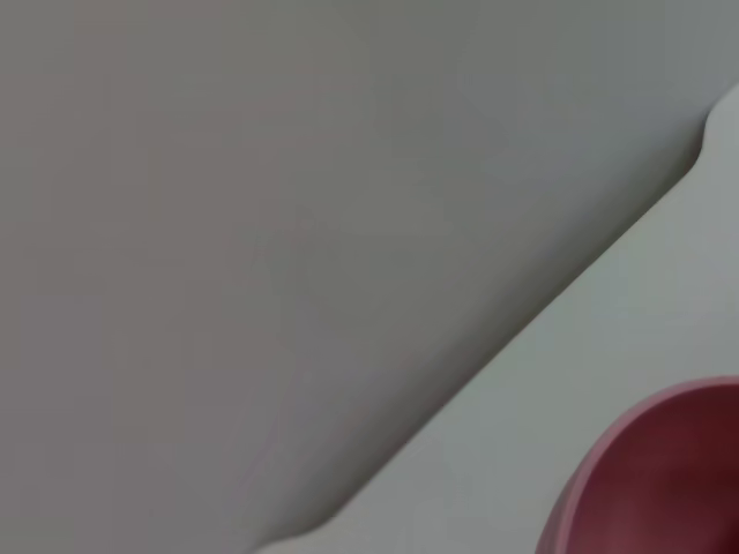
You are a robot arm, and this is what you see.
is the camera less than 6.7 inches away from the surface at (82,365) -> no
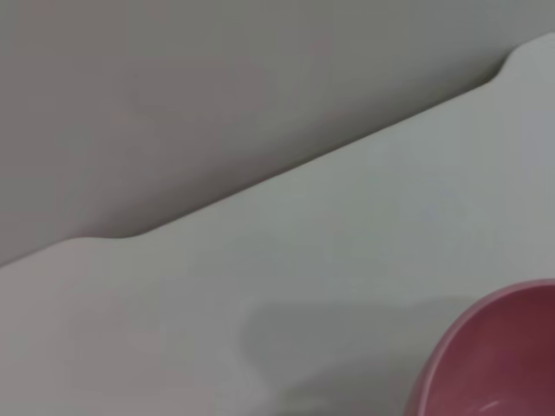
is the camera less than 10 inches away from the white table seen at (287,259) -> no
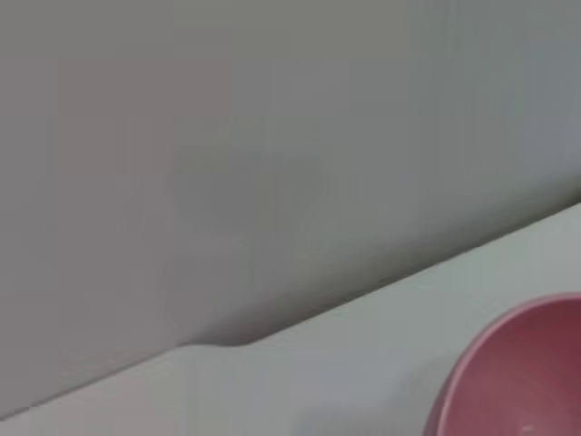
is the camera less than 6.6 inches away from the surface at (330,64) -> no
